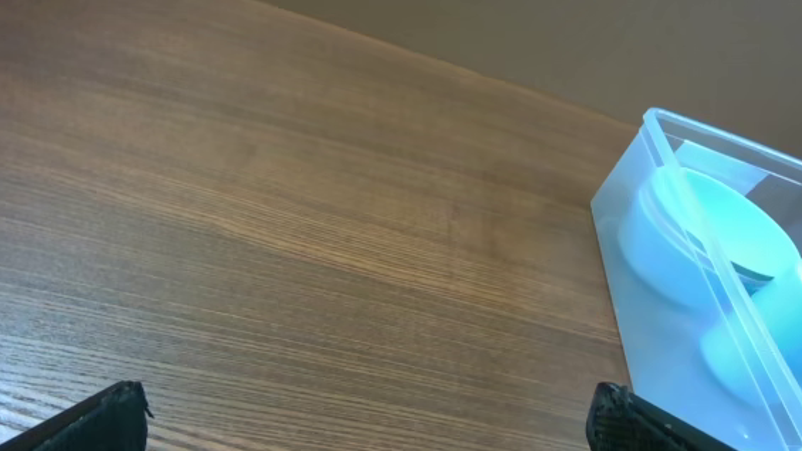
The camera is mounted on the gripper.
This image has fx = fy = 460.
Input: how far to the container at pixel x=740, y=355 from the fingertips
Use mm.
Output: 230
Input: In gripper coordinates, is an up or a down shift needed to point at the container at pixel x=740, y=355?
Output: down
